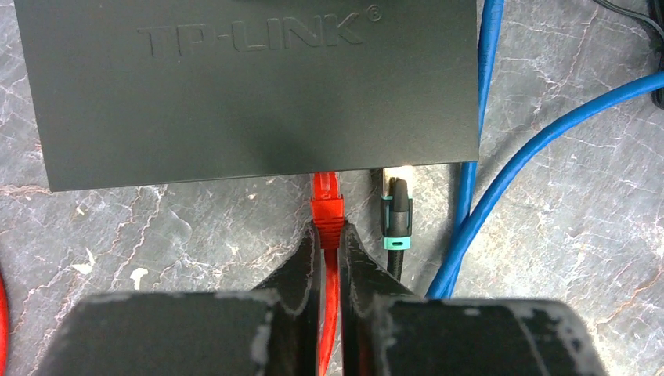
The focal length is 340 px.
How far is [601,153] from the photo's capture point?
15.0 centimetres

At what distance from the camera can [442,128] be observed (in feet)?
0.41

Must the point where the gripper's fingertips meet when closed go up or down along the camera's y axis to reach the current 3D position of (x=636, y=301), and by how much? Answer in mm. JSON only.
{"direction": "down", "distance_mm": 35}

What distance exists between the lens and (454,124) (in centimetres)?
12.4

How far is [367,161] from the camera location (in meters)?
0.13

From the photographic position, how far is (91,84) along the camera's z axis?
4.72 inches

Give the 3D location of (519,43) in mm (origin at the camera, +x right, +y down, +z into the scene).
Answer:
(77, -62, 143)

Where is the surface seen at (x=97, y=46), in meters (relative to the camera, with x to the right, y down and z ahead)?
(-0.085, -0.050, 0.118)

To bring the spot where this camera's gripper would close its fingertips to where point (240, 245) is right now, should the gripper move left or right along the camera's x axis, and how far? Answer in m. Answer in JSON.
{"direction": "left", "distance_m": 0.042}

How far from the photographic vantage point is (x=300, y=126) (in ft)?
0.41

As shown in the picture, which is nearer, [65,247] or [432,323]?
[432,323]

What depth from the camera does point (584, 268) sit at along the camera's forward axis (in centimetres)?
15.7

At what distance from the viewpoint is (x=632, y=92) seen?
13.2cm

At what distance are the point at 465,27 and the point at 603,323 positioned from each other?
15.2cm

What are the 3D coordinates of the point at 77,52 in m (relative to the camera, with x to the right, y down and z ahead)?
(-0.092, -0.048, 0.118)

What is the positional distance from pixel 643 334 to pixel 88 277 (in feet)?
0.86

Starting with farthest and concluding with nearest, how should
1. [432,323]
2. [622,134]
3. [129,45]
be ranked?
[622,134] → [129,45] → [432,323]

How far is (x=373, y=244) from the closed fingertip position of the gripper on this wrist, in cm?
2.0

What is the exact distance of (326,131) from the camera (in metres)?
0.12

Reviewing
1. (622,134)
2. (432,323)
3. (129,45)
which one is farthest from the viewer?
(622,134)

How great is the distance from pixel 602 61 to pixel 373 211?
0.386 feet

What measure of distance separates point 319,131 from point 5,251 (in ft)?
0.51

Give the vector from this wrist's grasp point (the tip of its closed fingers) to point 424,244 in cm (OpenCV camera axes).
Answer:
(4.1, 0.7, 0.5)

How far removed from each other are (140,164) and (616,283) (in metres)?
0.21

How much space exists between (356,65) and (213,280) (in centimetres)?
11.3

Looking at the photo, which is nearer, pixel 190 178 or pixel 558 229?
pixel 190 178
